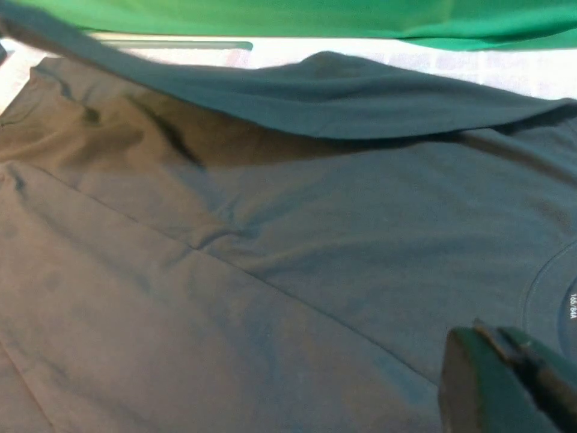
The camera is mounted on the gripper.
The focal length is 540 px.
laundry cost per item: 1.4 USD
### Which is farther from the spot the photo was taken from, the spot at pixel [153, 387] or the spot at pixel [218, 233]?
I think the spot at pixel [218, 233].

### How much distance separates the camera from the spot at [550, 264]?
Depth: 15.6 in.

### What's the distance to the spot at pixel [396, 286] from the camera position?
16.0 in from the camera.

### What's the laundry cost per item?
1.4 USD

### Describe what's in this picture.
A dark blue-grey garment fills most of the view over a pale checked surface, with green fabric along the top and part of a dark gripper at the lower right.

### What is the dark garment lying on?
It's lying on a light-coloured surface with a faint check pattern.

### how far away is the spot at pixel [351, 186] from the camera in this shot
About 18.9 in.

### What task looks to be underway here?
It looks like a dark piece of clothing is being handled, possibly to fold or spread it out.

